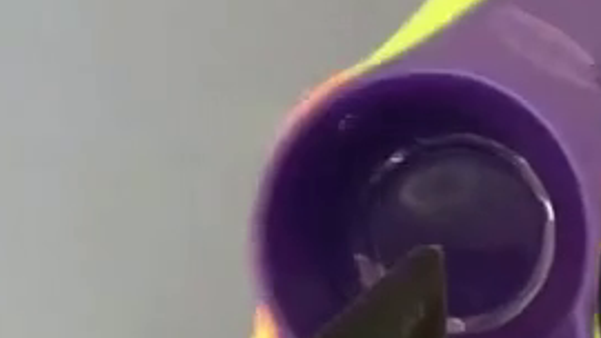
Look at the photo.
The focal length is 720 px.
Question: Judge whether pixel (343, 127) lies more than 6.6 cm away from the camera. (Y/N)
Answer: Y

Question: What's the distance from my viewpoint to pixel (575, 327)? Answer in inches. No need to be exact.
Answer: 5 in

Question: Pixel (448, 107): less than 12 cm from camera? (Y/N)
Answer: N

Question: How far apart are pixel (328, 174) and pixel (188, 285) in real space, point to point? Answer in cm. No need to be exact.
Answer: 9 cm

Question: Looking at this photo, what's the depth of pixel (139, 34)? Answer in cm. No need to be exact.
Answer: 25 cm

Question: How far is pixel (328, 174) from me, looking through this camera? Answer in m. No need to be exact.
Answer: 0.17 m

